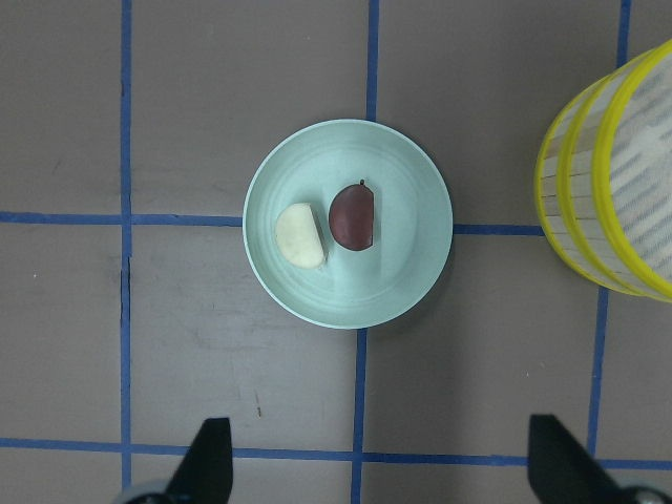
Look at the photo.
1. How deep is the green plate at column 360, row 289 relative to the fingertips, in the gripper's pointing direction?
32.9 centimeters
